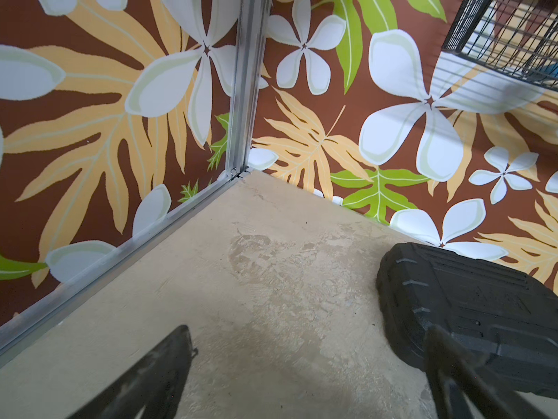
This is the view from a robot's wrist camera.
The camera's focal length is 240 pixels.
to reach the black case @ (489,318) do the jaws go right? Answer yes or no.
yes
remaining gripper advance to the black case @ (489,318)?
~4.3 inches
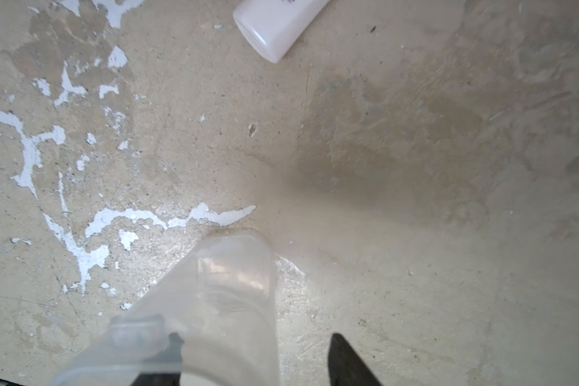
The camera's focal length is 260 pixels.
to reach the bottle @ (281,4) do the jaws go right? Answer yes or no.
yes
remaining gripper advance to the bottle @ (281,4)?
~5.0 inches
